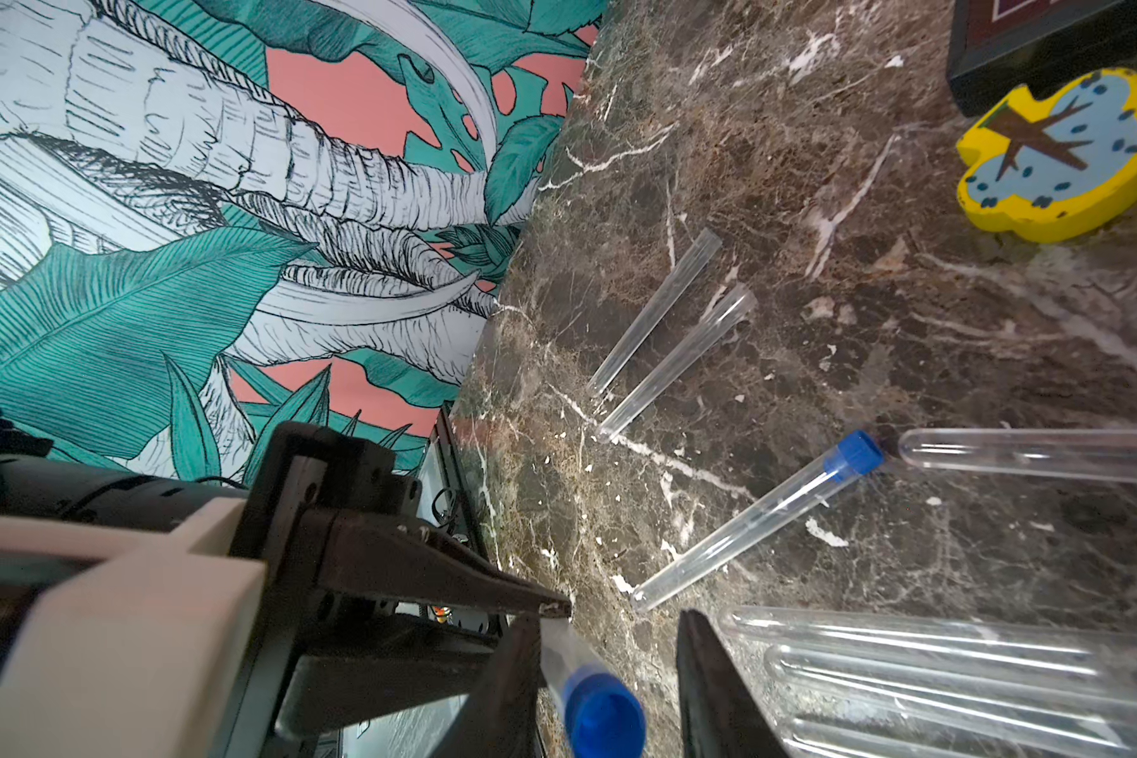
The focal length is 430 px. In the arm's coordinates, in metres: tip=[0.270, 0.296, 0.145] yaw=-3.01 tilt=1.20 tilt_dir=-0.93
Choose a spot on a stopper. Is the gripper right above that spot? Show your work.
Stopper: pixel (602, 712)
Going straight down, the gripper lands at: (604, 632)
Error right in the image ≈ 0.002 m
Error up in the image ≈ -0.013 m
Image right, in the arm's axes = (cos(yaw), sin(yaw)) = (cos(-3.01), sin(-3.01)) = (-0.991, -0.131)
Image up, in the arm's axes = (-sin(yaw), cos(yaw)) = (0.131, -0.991)
Move = error right × image right + error up × image up = 0.002 × (-0.991, -0.131) + (-0.013) × (0.131, -0.991) = (-0.004, 0.013) m
New position = tip + move = (0.270, 0.296) + (-0.004, 0.013) = (0.266, 0.309) m
Length of the move = √((-0.004)² + 0.013²) = 0.014 m
Lined up (within 0.02 m)? 0.014 < 0.02, so yes
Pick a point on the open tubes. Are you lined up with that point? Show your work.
Open tubes: pixel (657, 307)
Going straight down, the gripper lands at: (604, 632)
Error right in the image ≈ -0.088 m, ignoring height (the point only appears right of the landing spot because of the viewpoint)
Error up in the image ≈ 0.198 m
Image right, in the arm's axes = (cos(yaw), sin(yaw)) = (cos(-3.01), sin(-3.01)) = (-0.991, -0.131)
Image up, in the arm's axes = (-sin(yaw), cos(yaw)) = (0.131, -0.991)
Move = error right × image right + error up × image up = -0.088 × (-0.991, -0.131) + 0.198 × (0.131, -0.991) = (0.113, -0.185) m
New position = tip + move = (0.270, 0.296) + (0.113, -0.185) = (0.383, 0.111) m
Length of the move = √(0.113² + (-0.185)²) = 0.217 m
Lined up (within 0.02 m)? 0.217 ≥ 0.02, so no
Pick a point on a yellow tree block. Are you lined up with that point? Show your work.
Yellow tree block: pixel (1065, 157)
Going straight down, the gripper lands at: (604, 632)
Error right in the image ≈ 0.109 m
Error up in the image ≈ 0.133 m
Image right, in the arm's axes = (cos(yaw), sin(yaw)) = (cos(-3.01), sin(-3.01)) = (-0.991, -0.131)
Image up, in the arm's axes = (-sin(yaw), cos(yaw)) = (0.131, -0.991)
Move = error right × image right + error up × image up = 0.109 × (-0.991, -0.131) + 0.133 × (0.131, -0.991) = (-0.091, -0.146) m
New position = tip + move = (0.270, 0.296) + (-0.091, -0.146) = (0.179, 0.150) m
Length of the move = √((-0.091)² + (-0.146)²) = 0.172 m
Lined up (within 0.02 m)? 0.172 ≥ 0.02, so no
